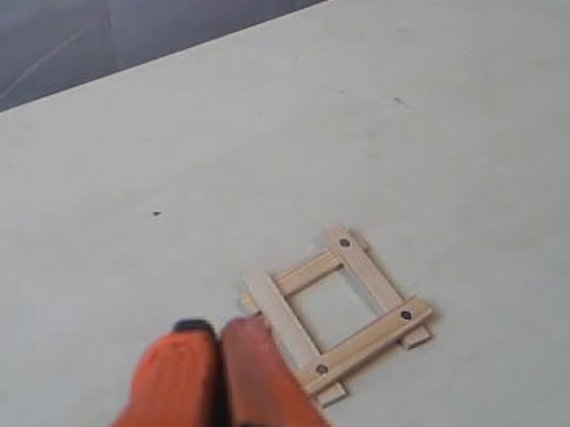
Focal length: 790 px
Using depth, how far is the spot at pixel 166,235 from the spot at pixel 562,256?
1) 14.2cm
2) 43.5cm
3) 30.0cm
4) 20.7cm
3
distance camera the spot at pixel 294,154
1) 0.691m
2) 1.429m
1
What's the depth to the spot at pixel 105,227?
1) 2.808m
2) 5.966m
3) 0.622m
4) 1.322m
3
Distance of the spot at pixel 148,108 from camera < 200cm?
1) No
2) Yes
2
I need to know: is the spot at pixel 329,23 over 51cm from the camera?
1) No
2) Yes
2
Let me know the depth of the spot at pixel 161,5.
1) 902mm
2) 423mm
1
